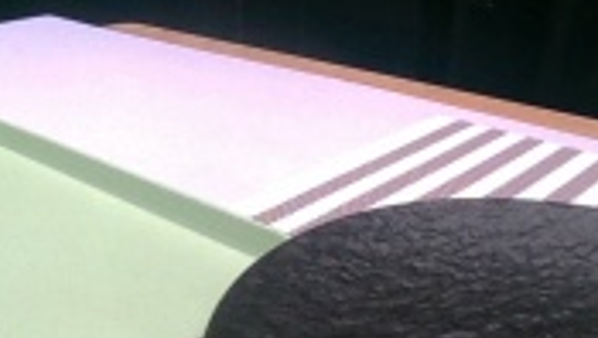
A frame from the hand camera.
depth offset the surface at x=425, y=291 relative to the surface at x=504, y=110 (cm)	-29.1
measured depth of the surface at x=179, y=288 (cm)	27.3
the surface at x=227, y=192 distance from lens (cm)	36.5
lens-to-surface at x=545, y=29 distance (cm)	215.2
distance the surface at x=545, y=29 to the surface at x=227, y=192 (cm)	196.7
